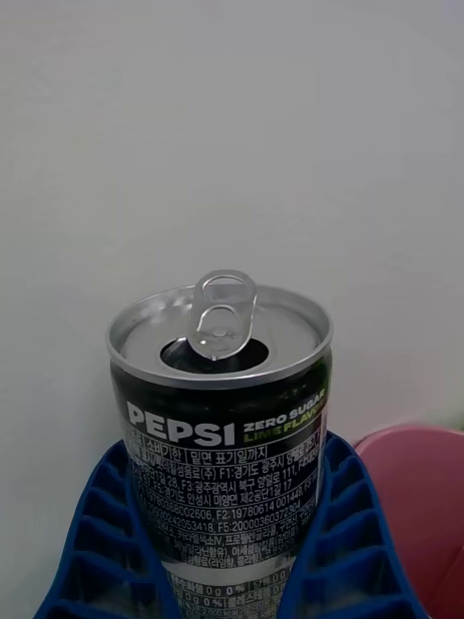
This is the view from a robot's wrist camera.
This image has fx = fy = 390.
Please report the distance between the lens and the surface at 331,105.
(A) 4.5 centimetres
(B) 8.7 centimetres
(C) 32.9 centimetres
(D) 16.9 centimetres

D

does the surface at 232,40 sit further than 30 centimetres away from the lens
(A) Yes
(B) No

B

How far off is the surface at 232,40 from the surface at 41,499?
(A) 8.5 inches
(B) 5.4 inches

A

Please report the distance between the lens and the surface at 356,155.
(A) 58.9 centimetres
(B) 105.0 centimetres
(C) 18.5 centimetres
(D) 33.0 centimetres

C

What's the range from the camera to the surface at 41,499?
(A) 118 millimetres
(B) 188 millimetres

B

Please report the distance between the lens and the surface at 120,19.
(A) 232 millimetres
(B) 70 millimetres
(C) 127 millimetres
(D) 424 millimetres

C

